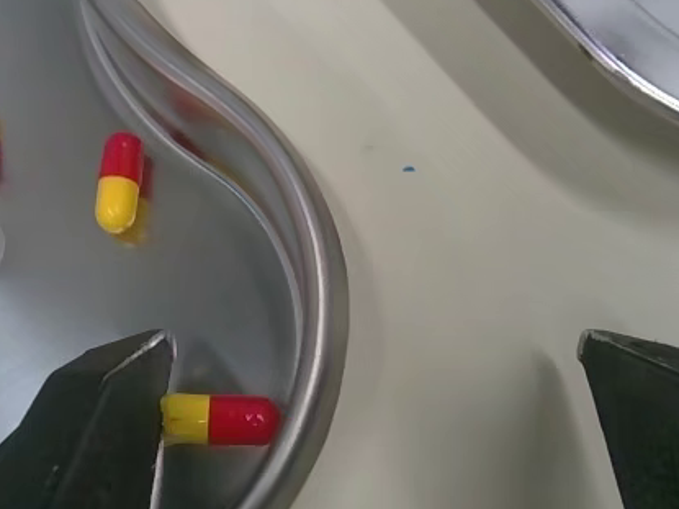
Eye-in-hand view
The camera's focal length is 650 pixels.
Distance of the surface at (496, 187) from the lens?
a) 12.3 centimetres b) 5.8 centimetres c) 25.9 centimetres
a)

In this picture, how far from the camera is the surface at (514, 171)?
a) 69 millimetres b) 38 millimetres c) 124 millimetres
c)

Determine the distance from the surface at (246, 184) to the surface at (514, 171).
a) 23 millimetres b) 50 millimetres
b)

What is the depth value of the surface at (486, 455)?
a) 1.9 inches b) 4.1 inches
b)

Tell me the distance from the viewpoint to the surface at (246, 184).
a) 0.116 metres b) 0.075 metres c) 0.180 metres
a)

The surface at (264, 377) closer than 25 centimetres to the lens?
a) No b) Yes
b)

